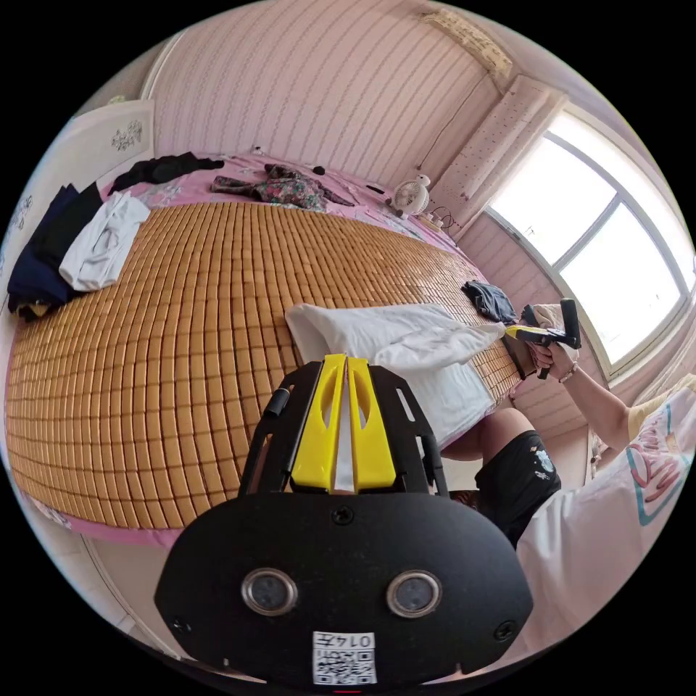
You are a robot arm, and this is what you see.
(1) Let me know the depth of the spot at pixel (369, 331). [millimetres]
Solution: 375 mm
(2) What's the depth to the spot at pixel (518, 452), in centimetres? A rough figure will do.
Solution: 33 cm
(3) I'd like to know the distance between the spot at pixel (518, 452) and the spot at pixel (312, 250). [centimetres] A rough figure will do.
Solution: 69 cm
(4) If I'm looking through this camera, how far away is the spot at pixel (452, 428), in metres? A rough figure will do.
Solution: 0.35 m
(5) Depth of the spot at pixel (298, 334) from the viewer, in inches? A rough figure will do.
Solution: 13 in
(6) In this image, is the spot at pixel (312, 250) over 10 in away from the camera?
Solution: yep
